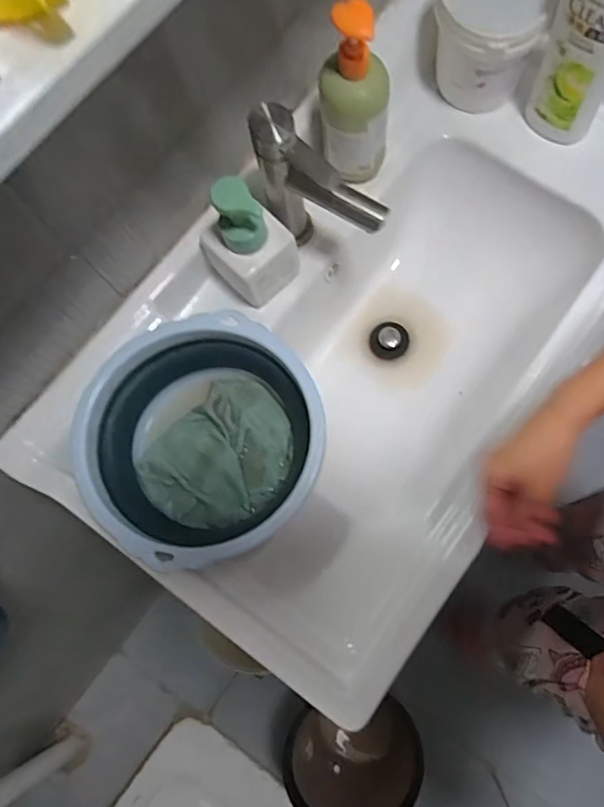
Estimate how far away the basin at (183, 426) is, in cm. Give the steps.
Edges: (69, 441), (326, 441)
True size ~ 26.1 cm
Size in pixels = 326 - 69 = 257 px
Focal length ~ 530 px
Depth = focal length * true size / size in pixels = 530 * 26.1 / 257 = 53.8 cm
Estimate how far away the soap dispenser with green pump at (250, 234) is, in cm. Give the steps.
Edges: (211, 188), (292, 281)
True size ~ 12.9 cm
Size in pixels = sqrt((292 - 211)**2 + (281 - 188)**2) = 123 px
Depth = focal length * true size / size in pixels = 530 * 12.9 / 123 = 55.6 cm
